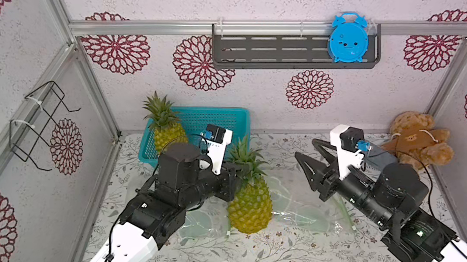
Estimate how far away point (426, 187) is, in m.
0.477
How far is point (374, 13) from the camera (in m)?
0.931
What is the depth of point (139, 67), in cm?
106.7
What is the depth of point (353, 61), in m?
0.914
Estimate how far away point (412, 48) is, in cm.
103.0
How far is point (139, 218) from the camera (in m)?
0.504
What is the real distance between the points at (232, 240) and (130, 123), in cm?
62.3
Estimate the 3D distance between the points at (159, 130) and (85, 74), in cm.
29.8
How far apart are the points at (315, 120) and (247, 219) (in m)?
0.638
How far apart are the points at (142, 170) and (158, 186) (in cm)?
61.9
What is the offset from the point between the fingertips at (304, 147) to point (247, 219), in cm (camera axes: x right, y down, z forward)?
-11.5, 16.5, 12.4
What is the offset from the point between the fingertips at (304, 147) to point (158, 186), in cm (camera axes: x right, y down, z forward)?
-26.1, 7.1, -9.1
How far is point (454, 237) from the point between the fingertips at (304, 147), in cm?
29.1
